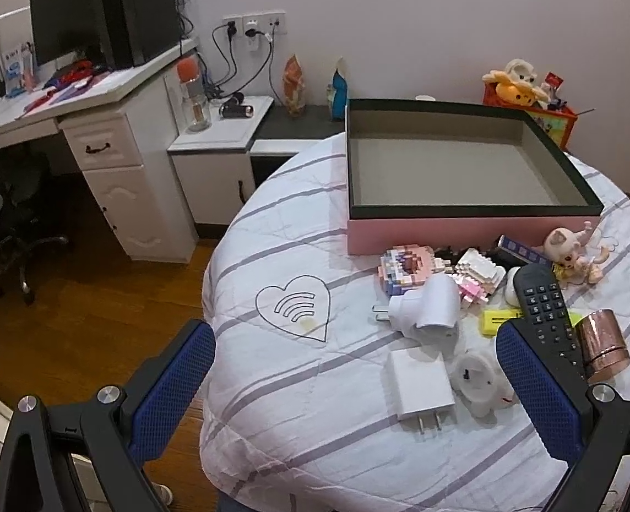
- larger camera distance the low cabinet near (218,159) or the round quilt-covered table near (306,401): The low cabinet.
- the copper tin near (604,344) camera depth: 19 cm.
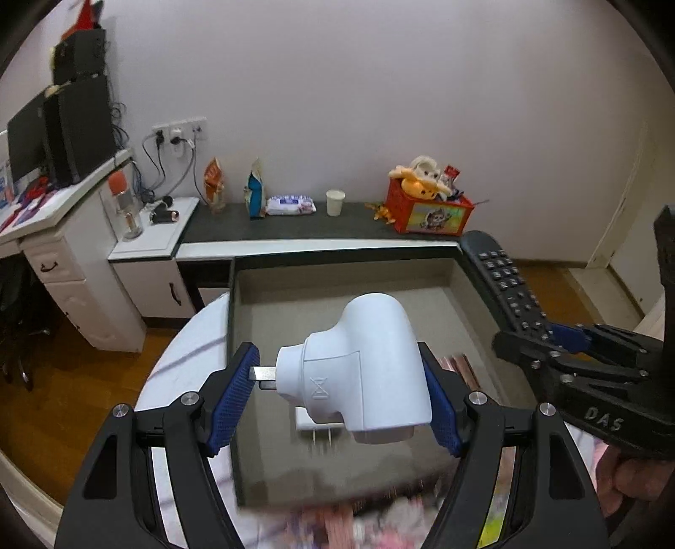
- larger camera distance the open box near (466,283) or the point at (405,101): The point at (405,101).
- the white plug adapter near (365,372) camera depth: 8 cm.
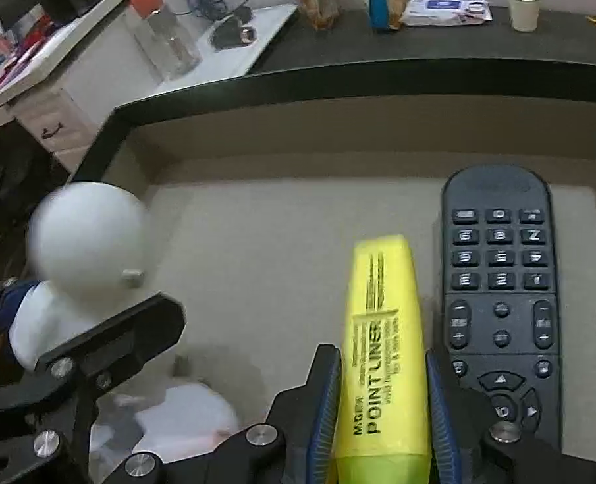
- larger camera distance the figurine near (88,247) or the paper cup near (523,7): The paper cup.
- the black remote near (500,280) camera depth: 13 cm.
